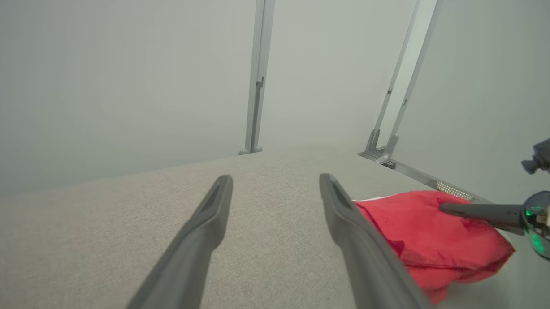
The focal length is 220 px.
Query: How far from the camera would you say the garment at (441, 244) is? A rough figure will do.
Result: 232 mm
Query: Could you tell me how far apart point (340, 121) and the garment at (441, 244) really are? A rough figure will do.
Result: 1002 mm
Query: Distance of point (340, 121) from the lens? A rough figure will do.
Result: 1181 mm
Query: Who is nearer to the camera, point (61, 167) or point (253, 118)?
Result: Point (61, 167)
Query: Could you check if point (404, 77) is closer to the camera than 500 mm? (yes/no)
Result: No
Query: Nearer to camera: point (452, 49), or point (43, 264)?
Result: Point (43, 264)
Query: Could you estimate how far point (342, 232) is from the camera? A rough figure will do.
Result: 79 mm
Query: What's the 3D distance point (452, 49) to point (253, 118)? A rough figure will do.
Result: 827 mm
